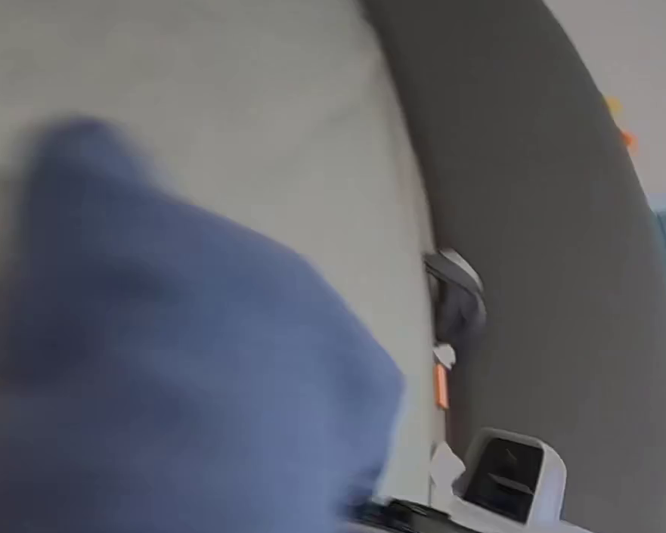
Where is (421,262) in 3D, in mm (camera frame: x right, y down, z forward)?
(144, -9, 705)

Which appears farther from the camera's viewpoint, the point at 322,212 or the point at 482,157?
the point at 482,157

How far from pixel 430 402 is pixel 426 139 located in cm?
59.5

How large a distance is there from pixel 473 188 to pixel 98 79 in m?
0.86

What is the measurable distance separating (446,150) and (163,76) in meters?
0.87

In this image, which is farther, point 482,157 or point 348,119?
point 482,157

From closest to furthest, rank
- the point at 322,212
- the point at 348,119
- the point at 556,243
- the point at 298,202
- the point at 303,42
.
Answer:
the point at 298,202
the point at 322,212
the point at 303,42
the point at 348,119
the point at 556,243

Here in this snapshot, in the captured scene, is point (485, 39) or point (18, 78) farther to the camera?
point (485, 39)

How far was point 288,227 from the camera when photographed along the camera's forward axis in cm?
23.4

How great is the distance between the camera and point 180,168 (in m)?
0.15

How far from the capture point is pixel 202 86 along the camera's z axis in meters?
0.18

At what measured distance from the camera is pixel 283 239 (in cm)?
22.5

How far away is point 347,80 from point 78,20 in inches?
15.67

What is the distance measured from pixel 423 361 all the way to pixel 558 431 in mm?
321

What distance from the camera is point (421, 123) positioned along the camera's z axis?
0.99 metres

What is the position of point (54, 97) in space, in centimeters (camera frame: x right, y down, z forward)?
(-7.5, -5.3, 10.2)

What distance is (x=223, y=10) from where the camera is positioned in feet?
0.73

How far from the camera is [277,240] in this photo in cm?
21.7

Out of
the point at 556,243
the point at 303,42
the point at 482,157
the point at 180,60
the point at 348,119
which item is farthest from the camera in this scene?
the point at 482,157

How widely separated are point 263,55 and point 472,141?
2.527ft

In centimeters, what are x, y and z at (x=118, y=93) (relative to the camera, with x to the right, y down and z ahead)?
(-6.7, -6.2, 12.8)

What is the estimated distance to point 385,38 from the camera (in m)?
1.12

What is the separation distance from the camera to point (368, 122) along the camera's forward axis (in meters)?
0.53
